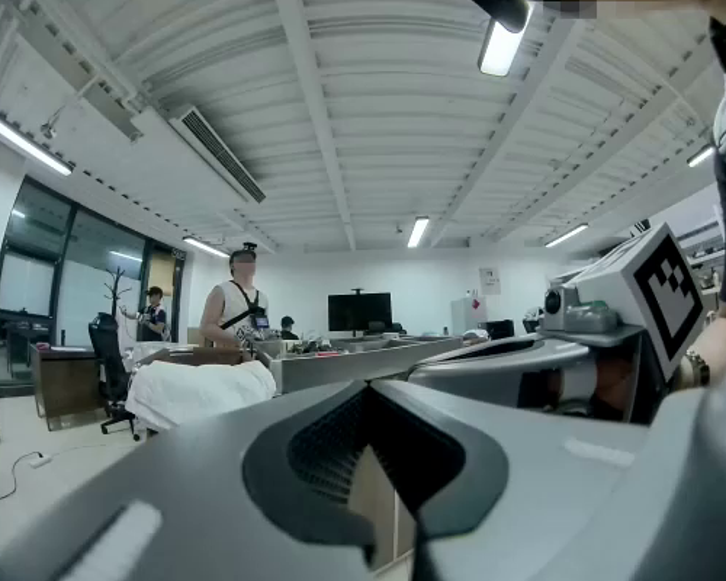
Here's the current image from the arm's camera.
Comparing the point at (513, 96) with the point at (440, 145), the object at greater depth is the point at (440, 145).
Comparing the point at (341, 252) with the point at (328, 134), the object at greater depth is the point at (341, 252).
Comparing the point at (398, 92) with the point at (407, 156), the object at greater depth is the point at (407, 156).
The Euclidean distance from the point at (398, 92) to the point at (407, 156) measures 0.85 meters.
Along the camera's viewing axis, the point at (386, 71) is 1.35 meters out.
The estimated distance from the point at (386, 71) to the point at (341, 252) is 3.31 meters.
